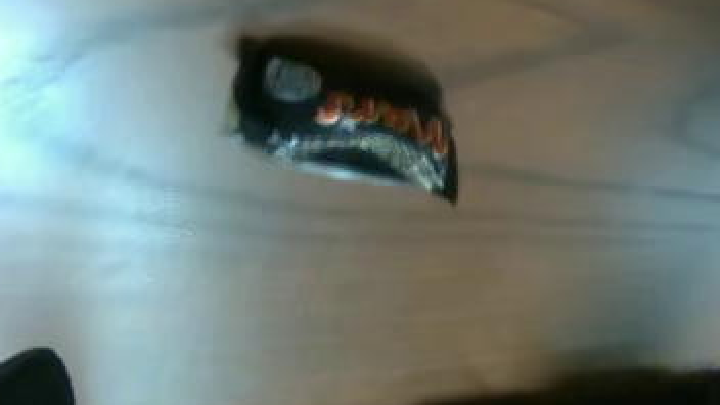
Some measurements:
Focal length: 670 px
Point <489, 111> sits 24 centimeters from the camera.
Between point <66, 195> and point <62, 11>, the nearer to the camera turns out to be point <62, 11>.
From the lens, point <334, 162> is about 20 centimeters away.
The estimated depth of point <704, 121> from the camera is 27 centimeters.
